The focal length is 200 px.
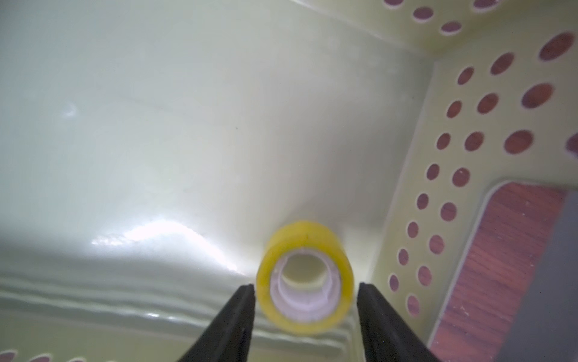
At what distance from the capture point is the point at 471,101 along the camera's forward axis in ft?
0.305

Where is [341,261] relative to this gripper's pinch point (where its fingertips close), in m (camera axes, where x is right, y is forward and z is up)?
(0.015, 0.002, 0.016)

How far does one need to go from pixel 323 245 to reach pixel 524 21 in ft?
0.379

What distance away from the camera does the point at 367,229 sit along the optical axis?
0.128 metres

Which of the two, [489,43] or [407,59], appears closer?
[489,43]

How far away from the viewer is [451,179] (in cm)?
9.5

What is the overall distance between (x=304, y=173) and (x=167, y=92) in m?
0.080

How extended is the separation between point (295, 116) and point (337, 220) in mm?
63

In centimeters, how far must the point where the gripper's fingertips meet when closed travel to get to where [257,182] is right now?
6.2

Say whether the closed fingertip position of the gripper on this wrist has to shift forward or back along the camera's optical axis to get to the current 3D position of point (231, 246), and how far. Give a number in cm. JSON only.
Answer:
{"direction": "forward", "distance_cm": 2.3}

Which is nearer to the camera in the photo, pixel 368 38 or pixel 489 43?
pixel 489 43

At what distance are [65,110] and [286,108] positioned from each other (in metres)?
0.105

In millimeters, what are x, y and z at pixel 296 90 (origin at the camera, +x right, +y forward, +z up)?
(-1, 110, 47)

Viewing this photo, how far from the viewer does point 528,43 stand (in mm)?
76

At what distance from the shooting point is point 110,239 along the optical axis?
0.107 m

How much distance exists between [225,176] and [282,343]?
0.352 feet

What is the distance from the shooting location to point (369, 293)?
8.4 centimetres

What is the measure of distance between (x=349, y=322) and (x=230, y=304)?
94mm

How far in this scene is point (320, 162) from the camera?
117 mm

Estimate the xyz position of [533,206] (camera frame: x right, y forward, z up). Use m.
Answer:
(0.169, 0.145, -0.016)

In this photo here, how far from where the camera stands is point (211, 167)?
4.30 inches

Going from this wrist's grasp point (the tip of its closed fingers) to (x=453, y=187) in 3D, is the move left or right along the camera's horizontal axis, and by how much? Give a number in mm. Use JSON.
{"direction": "right", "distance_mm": 66}

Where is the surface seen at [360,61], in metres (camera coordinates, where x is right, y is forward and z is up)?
(0.034, 0.112, 0.062)

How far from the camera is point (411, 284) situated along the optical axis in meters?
0.104
